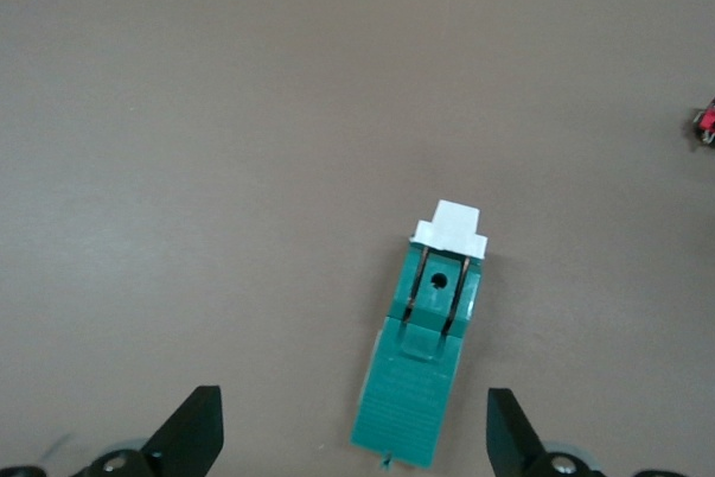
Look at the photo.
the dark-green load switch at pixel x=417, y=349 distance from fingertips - 83 millimetres
